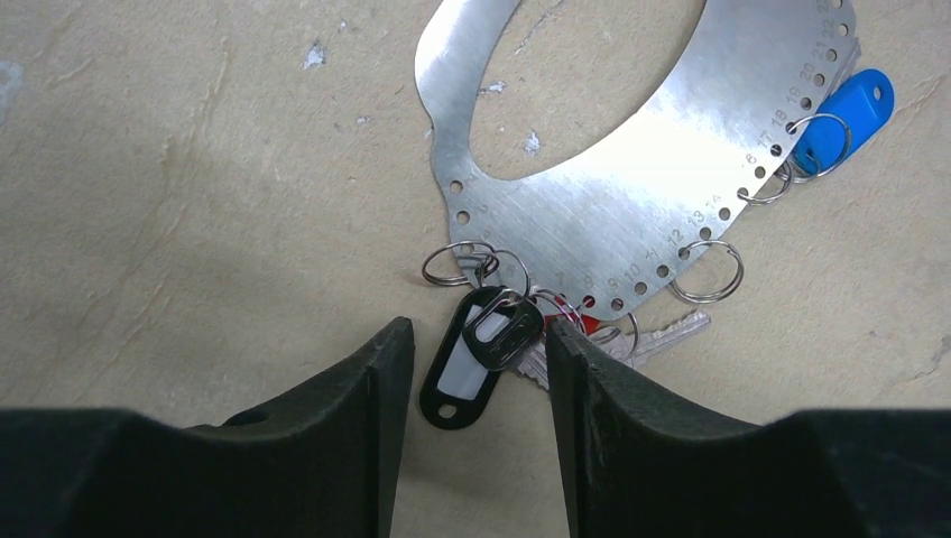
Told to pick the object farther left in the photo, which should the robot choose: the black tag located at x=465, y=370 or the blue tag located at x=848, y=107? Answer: The black tag.
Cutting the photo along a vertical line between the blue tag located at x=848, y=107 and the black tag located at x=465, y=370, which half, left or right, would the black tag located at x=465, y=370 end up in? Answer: Left.
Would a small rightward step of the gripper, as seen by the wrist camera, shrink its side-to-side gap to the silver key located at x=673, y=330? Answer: Yes.
